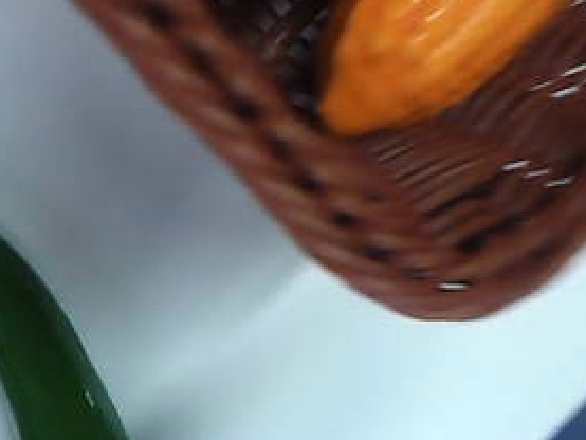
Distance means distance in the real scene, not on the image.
Point (178, 187) to point (555, 134), how far?
Around 4.2 inches
Point (510, 430) to point (113, 301), how far?
Around 5.2 inches
Point (142, 155) to point (250, 364), how far?
Around 2.7 inches
From this vantage point, how far off is point (142, 155)?
Around 11.0 inches
Could you check which is nearer to the camera, point (555, 134) or point (510, 430)?
Point (555, 134)
